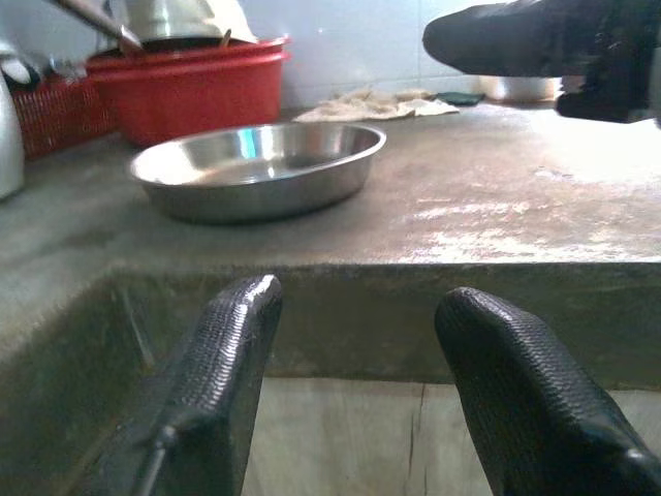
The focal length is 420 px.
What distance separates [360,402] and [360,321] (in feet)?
0.258

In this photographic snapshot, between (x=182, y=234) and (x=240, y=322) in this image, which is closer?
(x=240, y=322)

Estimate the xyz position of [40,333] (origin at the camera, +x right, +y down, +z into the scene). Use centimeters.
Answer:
(-12.5, 3.7, 18.3)

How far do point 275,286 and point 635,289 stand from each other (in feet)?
0.555

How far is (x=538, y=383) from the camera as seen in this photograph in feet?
0.208

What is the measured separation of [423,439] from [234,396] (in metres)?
0.256

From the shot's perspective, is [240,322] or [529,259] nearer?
[240,322]

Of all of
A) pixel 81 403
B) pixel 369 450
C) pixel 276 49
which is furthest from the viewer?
pixel 276 49

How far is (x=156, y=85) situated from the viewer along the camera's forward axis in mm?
456

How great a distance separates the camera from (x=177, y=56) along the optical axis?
438 millimetres

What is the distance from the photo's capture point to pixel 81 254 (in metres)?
0.244

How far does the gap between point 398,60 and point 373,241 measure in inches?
21.78

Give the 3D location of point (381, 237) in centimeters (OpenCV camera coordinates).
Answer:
(2.8, -0.6, 22.5)

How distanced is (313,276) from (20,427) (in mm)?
137

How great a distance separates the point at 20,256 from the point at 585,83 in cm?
31.3

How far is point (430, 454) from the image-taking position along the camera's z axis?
288 mm

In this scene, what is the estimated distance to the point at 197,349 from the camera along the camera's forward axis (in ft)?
0.218

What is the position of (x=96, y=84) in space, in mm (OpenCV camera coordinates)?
(-262, -185, 472)

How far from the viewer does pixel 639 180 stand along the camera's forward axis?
0.856 feet

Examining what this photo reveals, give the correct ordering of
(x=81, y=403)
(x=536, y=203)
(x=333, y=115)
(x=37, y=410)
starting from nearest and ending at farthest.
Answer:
(x=37, y=410), (x=81, y=403), (x=536, y=203), (x=333, y=115)

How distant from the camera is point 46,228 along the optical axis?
0.957 feet

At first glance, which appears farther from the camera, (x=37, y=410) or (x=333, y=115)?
(x=333, y=115)

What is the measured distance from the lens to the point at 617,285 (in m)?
0.182
